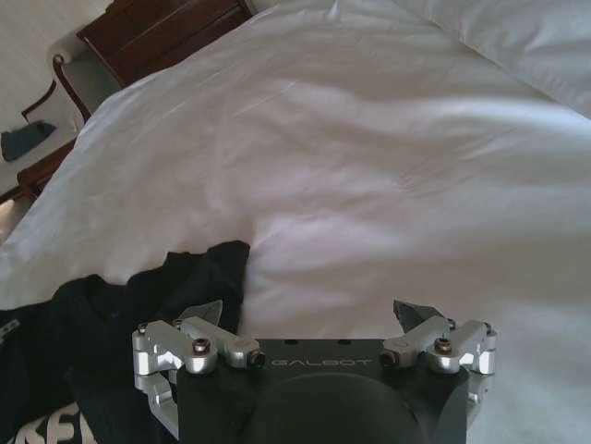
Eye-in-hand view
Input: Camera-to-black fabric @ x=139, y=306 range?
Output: ~43.5 centimetres.
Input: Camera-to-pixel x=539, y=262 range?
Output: ~24.6 centimetres.
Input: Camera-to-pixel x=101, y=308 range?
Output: ~47.3 centimetres.
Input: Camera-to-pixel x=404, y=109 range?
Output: ~43.0 centimetres.
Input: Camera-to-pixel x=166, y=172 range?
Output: ~66.1 centimetres.
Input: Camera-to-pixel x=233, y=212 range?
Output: ~47.7 centimetres.
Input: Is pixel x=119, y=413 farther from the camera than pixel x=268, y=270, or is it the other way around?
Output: Pixel x=268, y=270.
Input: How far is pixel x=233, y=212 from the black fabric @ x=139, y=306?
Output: ~16.2 centimetres.
